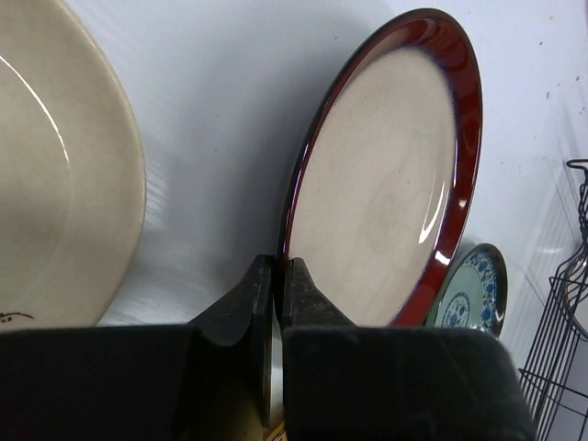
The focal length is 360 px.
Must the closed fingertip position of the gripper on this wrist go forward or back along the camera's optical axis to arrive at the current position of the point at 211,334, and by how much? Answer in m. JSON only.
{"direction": "back", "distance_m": 0.077}

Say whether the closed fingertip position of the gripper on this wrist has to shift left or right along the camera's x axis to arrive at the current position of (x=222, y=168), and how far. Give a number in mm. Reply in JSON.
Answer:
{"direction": "left", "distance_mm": 27}

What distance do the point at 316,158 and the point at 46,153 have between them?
10.2 cm

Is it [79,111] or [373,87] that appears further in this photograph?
[373,87]

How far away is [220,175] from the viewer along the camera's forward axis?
16.1 cm

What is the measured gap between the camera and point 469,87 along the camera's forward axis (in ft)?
0.705

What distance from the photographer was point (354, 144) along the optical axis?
18.4cm

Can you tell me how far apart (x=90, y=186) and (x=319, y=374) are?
0.395 ft

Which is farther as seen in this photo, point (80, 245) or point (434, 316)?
point (434, 316)

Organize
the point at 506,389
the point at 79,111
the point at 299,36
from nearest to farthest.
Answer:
the point at 506,389 → the point at 79,111 → the point at 299,36

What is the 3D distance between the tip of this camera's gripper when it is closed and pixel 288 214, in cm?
2.4

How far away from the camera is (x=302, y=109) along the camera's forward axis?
7.22 inches

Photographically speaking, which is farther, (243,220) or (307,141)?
(243,220)

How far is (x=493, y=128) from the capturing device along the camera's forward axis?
331 millimetres

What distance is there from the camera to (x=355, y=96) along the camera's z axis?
170mm

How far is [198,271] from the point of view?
0.161 metres

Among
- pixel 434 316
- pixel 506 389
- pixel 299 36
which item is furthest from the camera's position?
pixel 434 316

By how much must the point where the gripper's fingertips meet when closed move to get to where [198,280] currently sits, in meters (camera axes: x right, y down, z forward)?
(-0.038, 0.009, 0.012)

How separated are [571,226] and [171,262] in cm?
63.1

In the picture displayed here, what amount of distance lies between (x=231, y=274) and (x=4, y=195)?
0.092 m

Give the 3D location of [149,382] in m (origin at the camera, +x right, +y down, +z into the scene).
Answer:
(-0.014, 0.015, 0.034)

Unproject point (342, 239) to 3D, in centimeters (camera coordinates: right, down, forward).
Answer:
(2.5, 0.7, 19.6)

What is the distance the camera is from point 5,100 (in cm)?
10.8

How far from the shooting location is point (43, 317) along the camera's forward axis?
12.1 centimetres

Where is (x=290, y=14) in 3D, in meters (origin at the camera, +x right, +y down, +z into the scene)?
(-0.003, -0.103, 0.173)

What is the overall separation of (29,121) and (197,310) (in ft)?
0.316

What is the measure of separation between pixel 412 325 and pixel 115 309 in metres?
0.191
